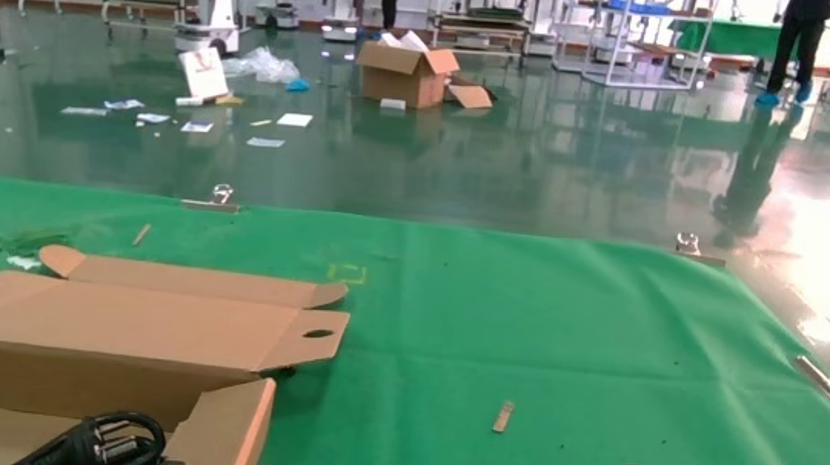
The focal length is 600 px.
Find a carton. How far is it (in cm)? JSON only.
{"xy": [409, 75], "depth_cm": 404.4}
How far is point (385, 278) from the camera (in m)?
0.618
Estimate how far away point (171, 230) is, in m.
0.685
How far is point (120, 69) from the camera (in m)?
4.379
